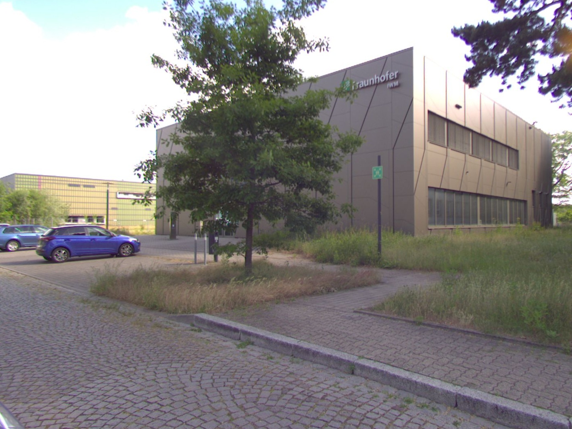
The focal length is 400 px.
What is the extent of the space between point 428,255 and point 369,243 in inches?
124

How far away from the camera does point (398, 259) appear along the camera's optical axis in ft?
42.2

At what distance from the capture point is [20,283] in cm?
1184

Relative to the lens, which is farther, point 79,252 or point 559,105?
point 79,252

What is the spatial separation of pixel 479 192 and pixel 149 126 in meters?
23.2

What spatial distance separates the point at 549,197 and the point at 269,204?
4128cm

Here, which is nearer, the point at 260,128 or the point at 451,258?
the point at 260,128

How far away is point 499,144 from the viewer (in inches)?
1165

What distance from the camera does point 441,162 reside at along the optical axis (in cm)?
2210

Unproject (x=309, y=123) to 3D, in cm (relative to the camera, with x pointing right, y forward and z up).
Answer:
(56, 938, 206)

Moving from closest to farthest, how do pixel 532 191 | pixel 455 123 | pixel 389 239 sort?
pixel 389 239 < pixel 455 123 < pixel 532 191

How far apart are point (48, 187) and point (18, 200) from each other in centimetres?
1646

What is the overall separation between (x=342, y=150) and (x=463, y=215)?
51.8 metres

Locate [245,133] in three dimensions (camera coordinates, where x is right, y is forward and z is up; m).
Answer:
(-0.86, 8.76, 1.69)

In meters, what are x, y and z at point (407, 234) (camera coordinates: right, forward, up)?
(6.15, 20.01, -0.99)

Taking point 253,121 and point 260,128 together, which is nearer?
point 253,121

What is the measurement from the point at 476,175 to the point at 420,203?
330 inches

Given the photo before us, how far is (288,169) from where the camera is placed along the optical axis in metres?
7.79

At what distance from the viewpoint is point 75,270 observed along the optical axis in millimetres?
14833

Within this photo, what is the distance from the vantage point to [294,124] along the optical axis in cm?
915

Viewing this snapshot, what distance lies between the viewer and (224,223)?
964 centimetres

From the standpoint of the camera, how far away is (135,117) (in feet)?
27.4

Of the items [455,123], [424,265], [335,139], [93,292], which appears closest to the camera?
[335,139]
